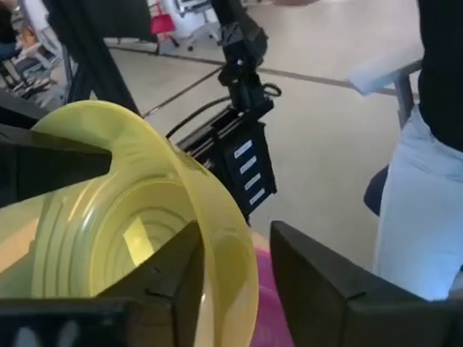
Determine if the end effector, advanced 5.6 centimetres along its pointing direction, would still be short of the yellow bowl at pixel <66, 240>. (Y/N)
N.
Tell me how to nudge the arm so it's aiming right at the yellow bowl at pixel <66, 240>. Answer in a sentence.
Translate 8.3 centimetres to the left and 2.9 centimetres down.
